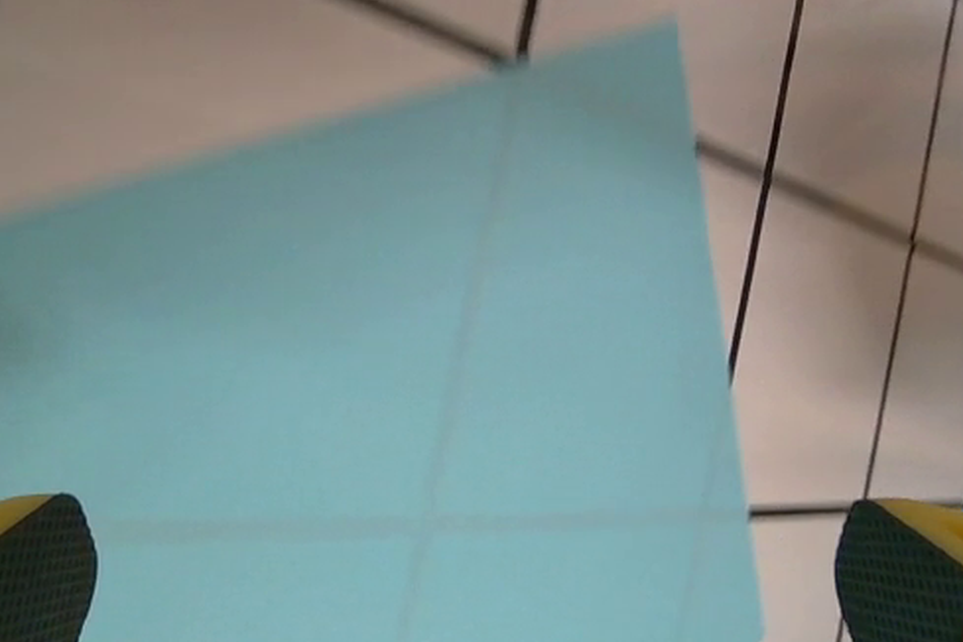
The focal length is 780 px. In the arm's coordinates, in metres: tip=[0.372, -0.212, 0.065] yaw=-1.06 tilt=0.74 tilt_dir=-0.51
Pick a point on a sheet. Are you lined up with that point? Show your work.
Sheet: at (320, 402)
Spot straight below the gripper: (260, 413)
Gap right in the picture ≈ 0.012 m
Gap up in the picture ≈ 0.000 m
Picture right, in the arm's axes = (cos(yaw), sin(yaw)) = (cos(-1.06), sin(-1.06)) = (0.489, -0.872)
Picture up, in the arm's axes = (-sin(yaw), cos(yaw)) = (0.872, 0.489)
Move = gap right · picture right + gap up · picture up = 0.012 · (0.489, -0.872) + 0.000 · (0.872, 0.489) = (0.006, -0.010) m
Goal = tip + move = (0.372, -0.212) + (0.006, -0.010) = (0.378, -0.222) m
Distance to move = √(0.006² + (-0.010)²) = 0.012 m
Lined up (within 0.02 m)? 0.012 < 0.02, so yes
